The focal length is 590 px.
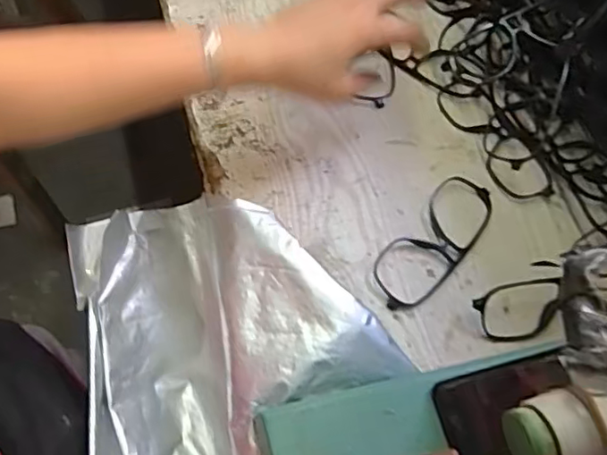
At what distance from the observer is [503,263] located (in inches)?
20.01

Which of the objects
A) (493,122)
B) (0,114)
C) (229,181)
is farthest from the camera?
(493,122)

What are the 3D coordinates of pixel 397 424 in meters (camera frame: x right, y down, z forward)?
(0.060, 0.128, 0.408)

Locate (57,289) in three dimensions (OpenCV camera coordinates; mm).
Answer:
(-535, 134, 1236)

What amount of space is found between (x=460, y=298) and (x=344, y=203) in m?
0.12

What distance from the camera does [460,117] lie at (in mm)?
556

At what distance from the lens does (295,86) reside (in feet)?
1.41

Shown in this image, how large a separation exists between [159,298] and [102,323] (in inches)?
2.84

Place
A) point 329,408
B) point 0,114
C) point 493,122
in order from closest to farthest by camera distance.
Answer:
point 0,114 < point 329,408 < point 493,122

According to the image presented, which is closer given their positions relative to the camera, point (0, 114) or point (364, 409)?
point (0, 114)

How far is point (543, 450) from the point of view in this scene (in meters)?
0.19

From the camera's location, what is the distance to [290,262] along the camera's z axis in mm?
455

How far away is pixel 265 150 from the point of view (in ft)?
1.70

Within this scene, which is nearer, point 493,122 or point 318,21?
point 318,21

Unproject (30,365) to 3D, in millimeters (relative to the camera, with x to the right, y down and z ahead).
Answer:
(-202, 102, 422)

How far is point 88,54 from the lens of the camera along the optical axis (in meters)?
0.37

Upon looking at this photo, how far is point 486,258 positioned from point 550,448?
1.072 ft

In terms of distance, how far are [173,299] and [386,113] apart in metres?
0.26

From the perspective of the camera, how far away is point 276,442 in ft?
1.29

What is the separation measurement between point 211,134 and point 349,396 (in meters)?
0.25

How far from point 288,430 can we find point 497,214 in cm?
25.8

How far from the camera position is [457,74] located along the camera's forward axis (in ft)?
1.84

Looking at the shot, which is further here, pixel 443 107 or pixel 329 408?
pixel 443 107
